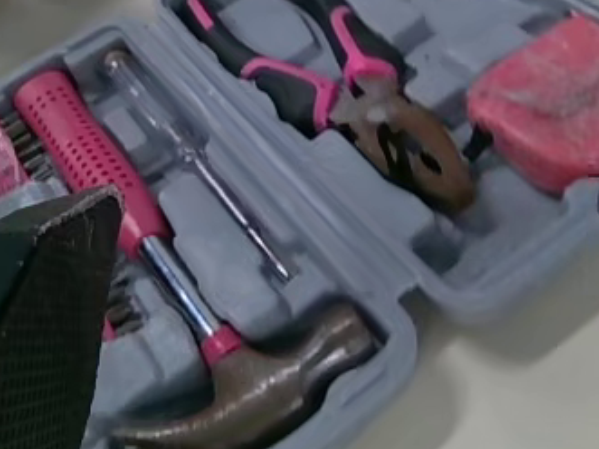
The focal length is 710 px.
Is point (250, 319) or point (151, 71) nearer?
point (250, 319)

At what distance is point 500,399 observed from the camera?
0.658 ft

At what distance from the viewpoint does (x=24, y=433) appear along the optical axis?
7.0 centimetres

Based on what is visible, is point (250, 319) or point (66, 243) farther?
point (250, 319)

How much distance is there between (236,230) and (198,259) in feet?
0.049

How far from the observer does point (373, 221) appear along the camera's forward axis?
217 millimetres

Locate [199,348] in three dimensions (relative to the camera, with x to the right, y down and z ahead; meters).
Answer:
(-0.029, 0.036, 0.210)

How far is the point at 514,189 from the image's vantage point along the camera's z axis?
0.225 metres

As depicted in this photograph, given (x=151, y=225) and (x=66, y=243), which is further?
(x=151, y=225)

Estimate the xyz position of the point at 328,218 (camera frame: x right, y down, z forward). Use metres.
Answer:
(0.009, -0.002, 0.220)

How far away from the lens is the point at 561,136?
21.7cm

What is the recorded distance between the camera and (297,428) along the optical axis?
0.622ft

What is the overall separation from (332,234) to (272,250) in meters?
0.019

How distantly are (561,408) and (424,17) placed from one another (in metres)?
0.149

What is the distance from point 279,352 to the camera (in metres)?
0.204

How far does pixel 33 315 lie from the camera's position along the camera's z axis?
7.1cm

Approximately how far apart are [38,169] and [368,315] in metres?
0.139

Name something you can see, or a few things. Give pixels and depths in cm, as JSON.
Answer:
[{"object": "open tool case", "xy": [534, 259], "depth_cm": 20.5}]
